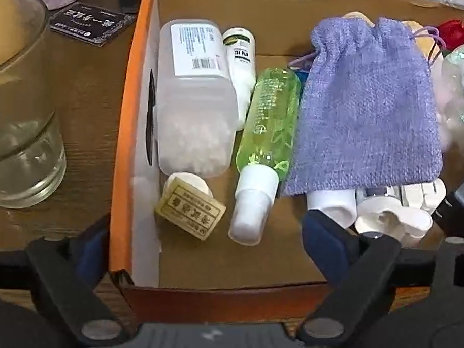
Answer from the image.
Find the green spray bottle. Give the pixel, then the depth in centimetres. -> (264, 130), 22.5 cm
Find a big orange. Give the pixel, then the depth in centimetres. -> I can't answer that: there isn't a big orange in the photo.
Point to the purple drawstring pouch, then give the depth in centimetres. -> (367, 110), 20.7 cm
Measure the small wooden stamp for me, longest side. -> About 3.2 cm
Point to the orange-rimmed cardboard box, then give the depth in centimetres. -> (133, 101), 17.4 cm
